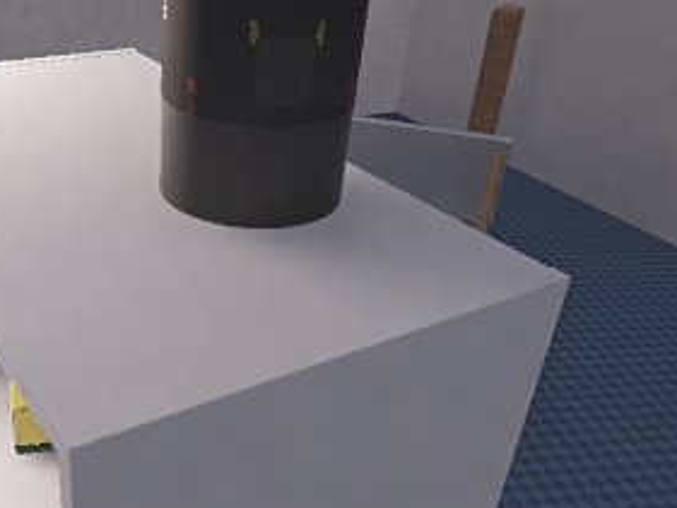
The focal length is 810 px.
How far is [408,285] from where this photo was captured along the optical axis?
0.28 metres

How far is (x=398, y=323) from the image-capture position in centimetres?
25.9

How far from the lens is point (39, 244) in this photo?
27.6cm

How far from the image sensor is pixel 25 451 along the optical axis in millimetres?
445

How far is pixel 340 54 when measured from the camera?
292 millimetres

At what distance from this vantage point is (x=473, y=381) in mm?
293

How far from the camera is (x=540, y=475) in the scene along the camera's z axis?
2160 millimetres

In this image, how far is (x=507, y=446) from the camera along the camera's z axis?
0.33 meters
